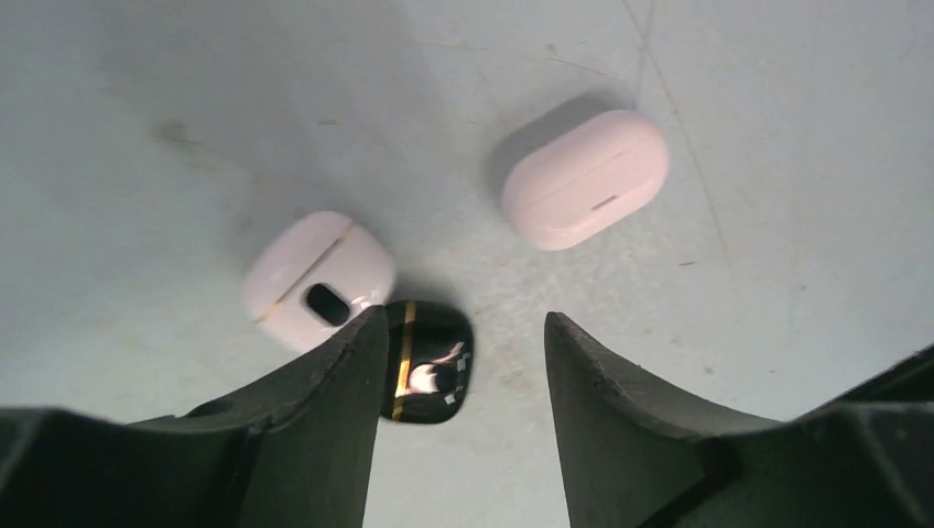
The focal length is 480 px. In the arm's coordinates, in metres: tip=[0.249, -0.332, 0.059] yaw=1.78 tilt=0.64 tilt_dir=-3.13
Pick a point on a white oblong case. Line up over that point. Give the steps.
White oblong case: at (586, 178)
Where the gripper would land: (446, 274)
Offset right in the picture ≈ 0.052 m
Offset up in the picture ≈ 0.041 m
Picture right, in the arm's axes = (cos(yaw), sin(yaw)) = (cos(1.78), sin(1.78)) = (-0.208, 0.978)
Picture up, in the arm's axes = (-sin(yaw), cos(yaw)) = (-0.978, -0.208)
Move = offset right × picture right + offset up × picture up = 0.052 × (-0.208, 0.978) + 0.041 × (-0.978, -0.208) = (-0.051, 0.042) m
Target = tip + move = (0.249, -0.332) + (-0.051, 0.042) = (0.198, -0.290) m
Distance to move = √((-0.051)² + 0.042²) = 0.066 m
Already lined up (within 0.02 m)? 0.066 ≥ 0.02, so no
